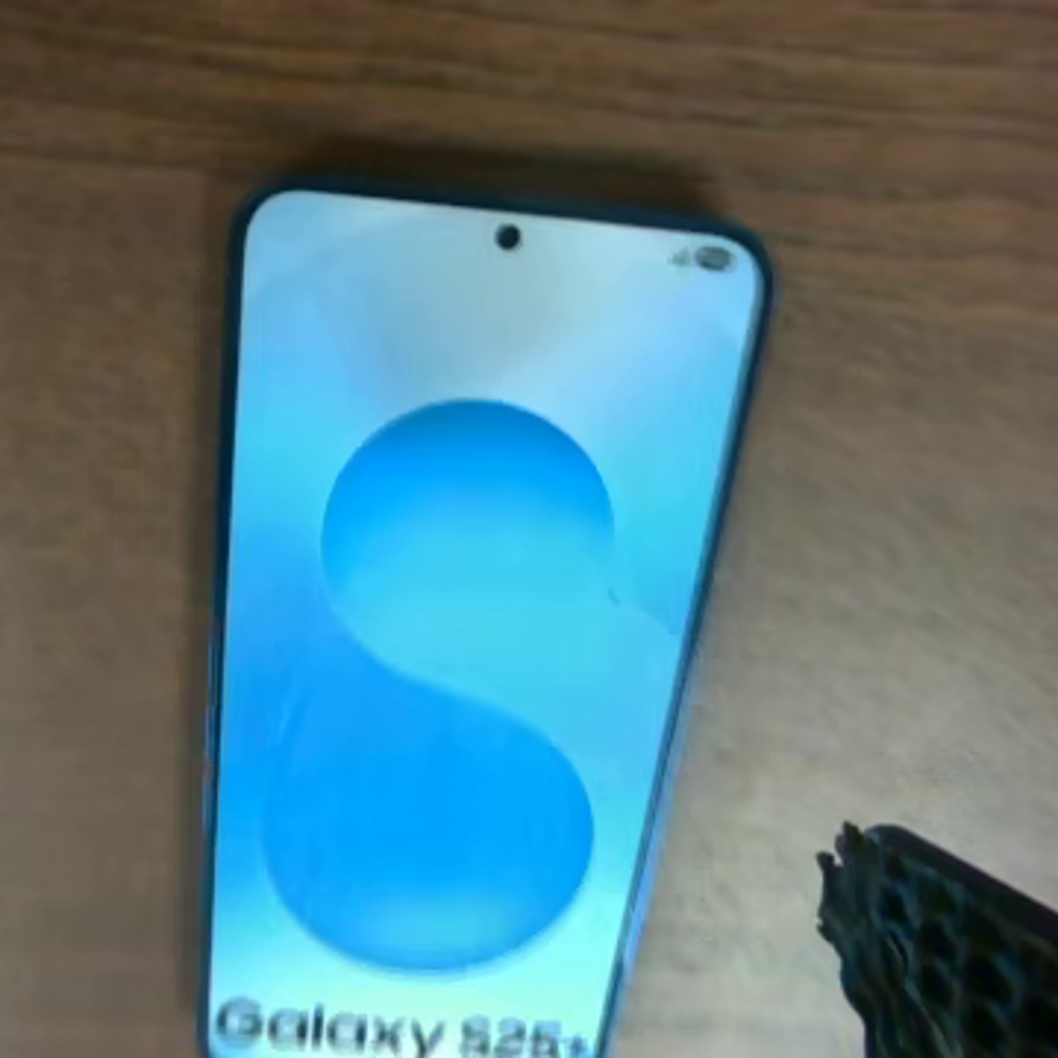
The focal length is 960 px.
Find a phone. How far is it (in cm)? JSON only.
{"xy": [489, 348], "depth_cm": 13.5}
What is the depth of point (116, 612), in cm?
15.6
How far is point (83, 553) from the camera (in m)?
0.153
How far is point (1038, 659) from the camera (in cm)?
16.4
